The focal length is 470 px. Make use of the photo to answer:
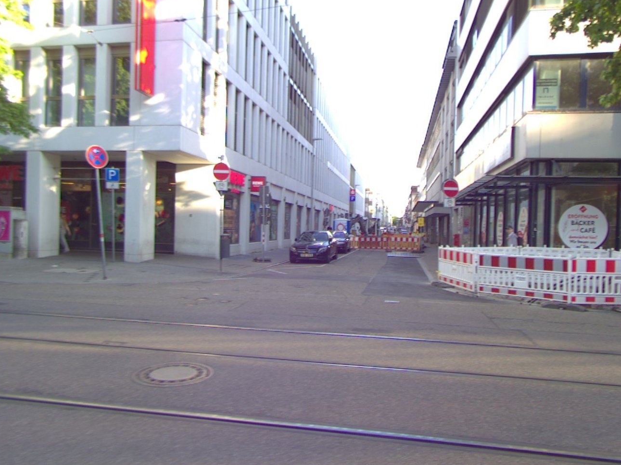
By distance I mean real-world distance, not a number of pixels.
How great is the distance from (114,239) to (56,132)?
5.30m

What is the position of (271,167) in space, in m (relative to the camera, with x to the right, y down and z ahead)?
(-2.37, -3.76, 28.60)

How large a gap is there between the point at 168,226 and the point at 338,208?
140ft

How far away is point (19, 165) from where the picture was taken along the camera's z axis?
1817 cm

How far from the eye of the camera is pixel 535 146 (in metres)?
14.5

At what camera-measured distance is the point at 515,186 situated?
15.4 m

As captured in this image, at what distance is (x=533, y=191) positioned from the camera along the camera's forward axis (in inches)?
589

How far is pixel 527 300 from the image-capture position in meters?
12.4

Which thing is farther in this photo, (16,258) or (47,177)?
(47,177)

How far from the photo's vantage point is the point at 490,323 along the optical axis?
8.15 m

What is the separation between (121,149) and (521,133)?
43.9ft

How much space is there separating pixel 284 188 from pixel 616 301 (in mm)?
24138

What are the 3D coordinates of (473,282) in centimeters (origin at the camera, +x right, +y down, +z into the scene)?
(476, 141, 1381)

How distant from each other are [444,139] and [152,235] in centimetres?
2918

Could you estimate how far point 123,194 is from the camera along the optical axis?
16625 millimetres

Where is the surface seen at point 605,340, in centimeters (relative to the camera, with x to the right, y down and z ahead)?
(432, 152, 693)

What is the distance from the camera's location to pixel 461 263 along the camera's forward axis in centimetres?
1208

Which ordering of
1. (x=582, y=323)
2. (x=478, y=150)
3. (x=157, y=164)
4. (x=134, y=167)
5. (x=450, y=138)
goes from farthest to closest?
(x=450, y=138), (x=478, y=150), (x=157, y=164), (x=134, y=167), (x=582, y=323)

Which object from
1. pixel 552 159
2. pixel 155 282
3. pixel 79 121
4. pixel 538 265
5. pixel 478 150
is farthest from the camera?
pixel 478 150

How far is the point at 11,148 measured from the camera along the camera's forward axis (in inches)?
692

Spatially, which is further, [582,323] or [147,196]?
[147,196]

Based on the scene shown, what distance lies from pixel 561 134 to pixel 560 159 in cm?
80

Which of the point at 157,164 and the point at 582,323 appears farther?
the point at 157,164
